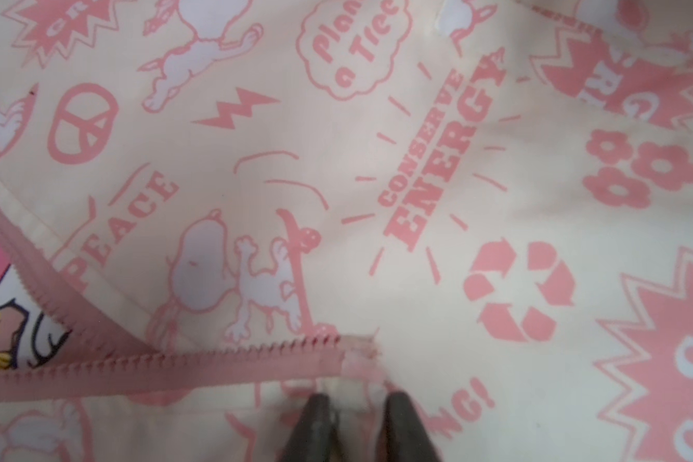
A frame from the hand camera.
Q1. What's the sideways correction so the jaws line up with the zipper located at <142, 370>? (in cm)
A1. left: 6.3 cm

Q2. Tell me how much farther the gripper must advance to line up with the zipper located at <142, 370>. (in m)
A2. about 0.012 m

